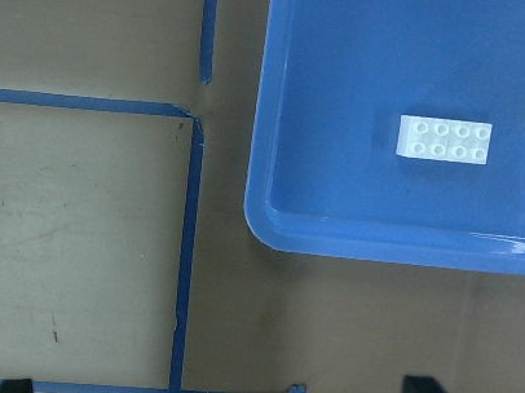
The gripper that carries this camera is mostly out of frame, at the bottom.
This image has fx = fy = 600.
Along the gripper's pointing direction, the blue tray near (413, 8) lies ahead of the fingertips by 33 centimetres.
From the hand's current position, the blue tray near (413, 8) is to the right.
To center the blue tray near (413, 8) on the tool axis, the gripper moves 17 centimetres right and 15 centimetres up.
